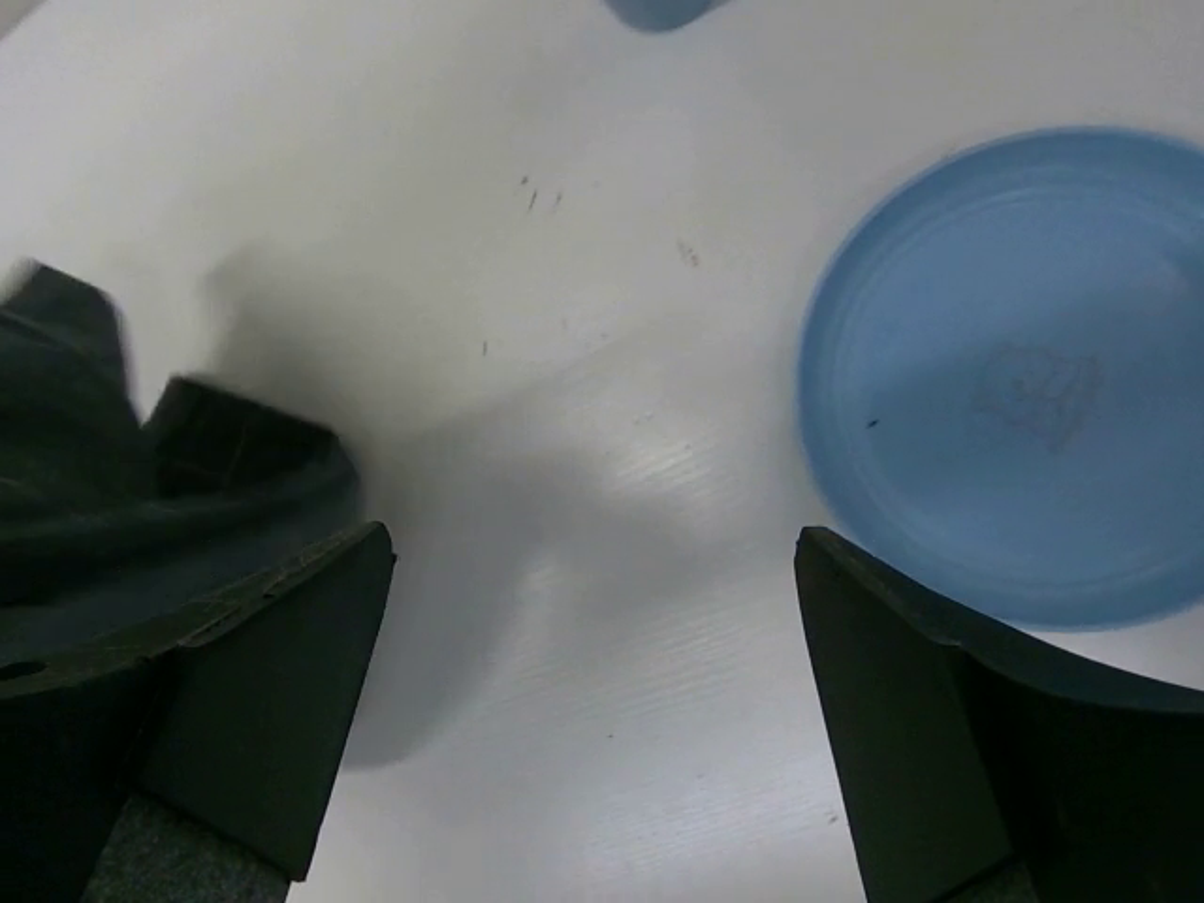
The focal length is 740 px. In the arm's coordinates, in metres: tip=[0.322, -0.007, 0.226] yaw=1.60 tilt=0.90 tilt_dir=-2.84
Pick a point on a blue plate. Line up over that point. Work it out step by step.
Blue plate: at (1001, 371)
Where the gripper would land: (756, 480)
Error right in the image ~ 0.105 m
Error up in the image ~ 0.049 m
Image right, in the arm's axes = (cos(yaw), sin(yaw)) = (cos(1.60), sin(1.60)) = (-0.029, 1.000)
Image up, in the arm's axes = (-sin(yaw), cos(yaw)) = (-1.000, -0.029)
Move = error right * image right + error up * image up = 0.105 * (-0.029, 1.000) + 0.049 * (-1.000, -0.029) = (-0.052, 0.104) m
Target = tip + move = (0.322, -0.007) + (-0.052, 0.104) = (0.270, 0.097) m
Distance to move = sqrt((-0.052)**2 + 0.104**2) = 0.116 m
Lined up already (within 0.02 m)? 0.116 >= 0.02, so no
